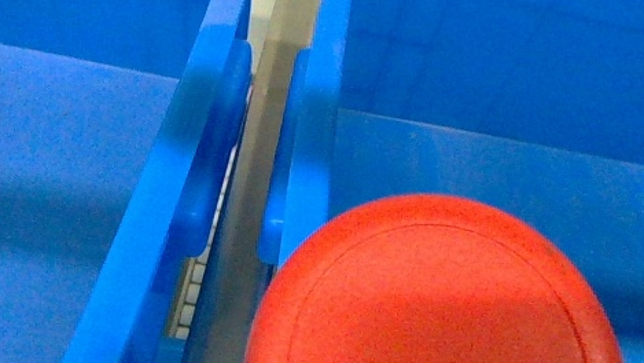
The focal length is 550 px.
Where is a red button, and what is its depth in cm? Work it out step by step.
Pixel: (429, 336)
Opposite edges: (253, 331), (611, 331)
Apparent span = 611 - 253 = 358 px
Physical span: about 4.0 cm
Depth = focal length * physical span / apparent span = 550 * 4.0 / 358 = 6.1 cm
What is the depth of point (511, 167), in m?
0.439
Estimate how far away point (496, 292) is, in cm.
6.0
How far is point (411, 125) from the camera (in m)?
0.442
